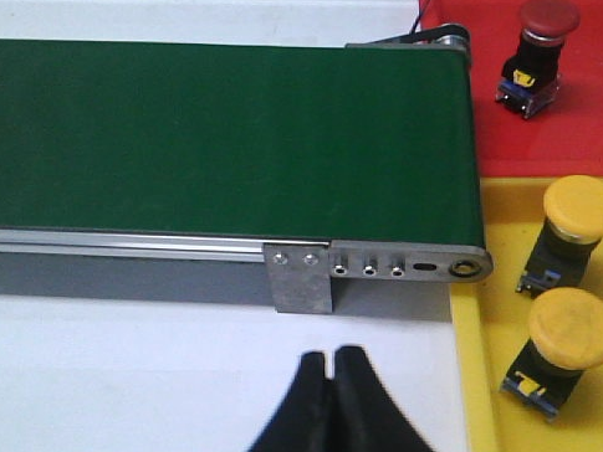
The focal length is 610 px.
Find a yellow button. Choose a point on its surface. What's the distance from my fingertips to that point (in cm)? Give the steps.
Where the fingertips would meet: at (343, 398), depth ≈ 11.7 cm
Yellow button: at (573, 330), depth ≈ 26.4 cm
Ahead = object depth - fingertip depth = 26.4 - 11.7 = 14.7 cm
Right of the fingertips ≈ 10.2 cm
Down from the fingertips ≈ 1.1 cm
Straight-line distance = √(ahead² + right² + down²) = √(14.7² + 10.2² + 1.1²) = 17.9 cm
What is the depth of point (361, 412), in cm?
8.8
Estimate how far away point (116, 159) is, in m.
0.338
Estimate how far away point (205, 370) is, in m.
0.343
